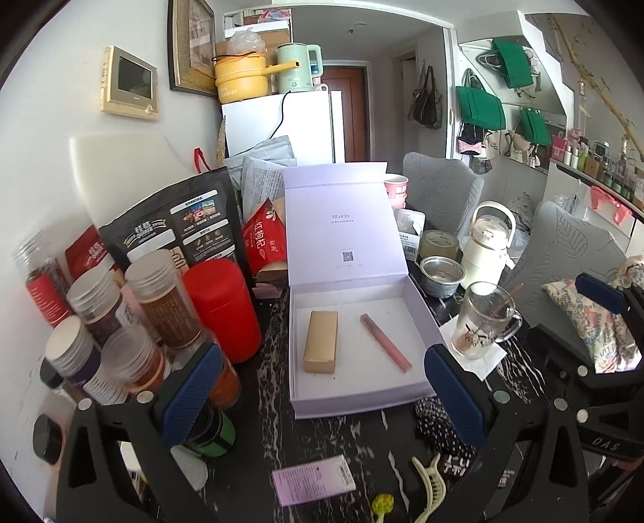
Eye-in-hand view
Does `assert z(the small lavender card at (x=314, y=480)) <= z(the slim pink tube)` pass, with z the distance along the camera's optical axis?

yes

Say someone nudges the red canister straight away from the middle of the picture. Would it slide left or right?

left

If the image were rotated 180 degrees, which side of the slim pink tube would the red canister be on, right or left?

right

At a constant speed, which of the small lavender card at (x=314, y=480) or the slim pink tube would the camera reach sooner if heading straight for it?

the small lavender card

